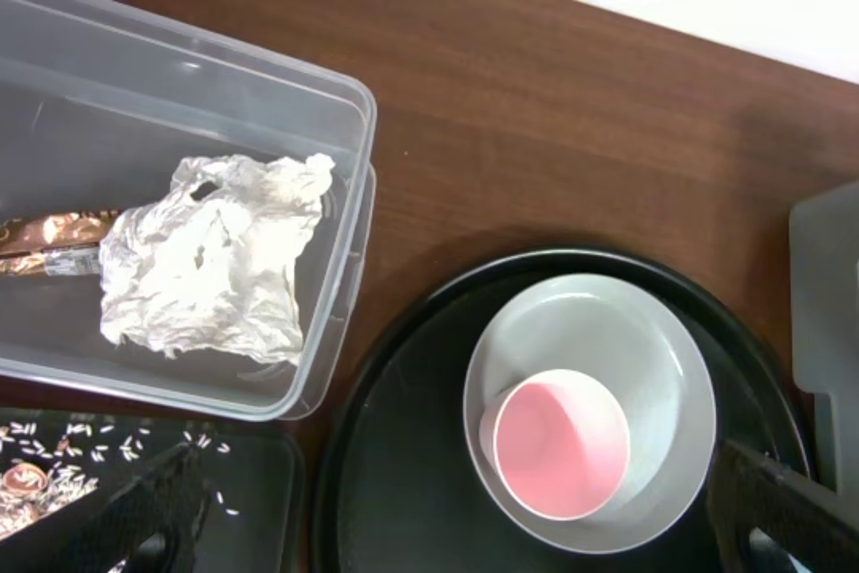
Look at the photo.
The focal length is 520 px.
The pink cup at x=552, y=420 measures 0.100 m across.
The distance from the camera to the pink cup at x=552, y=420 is 0.360 m.
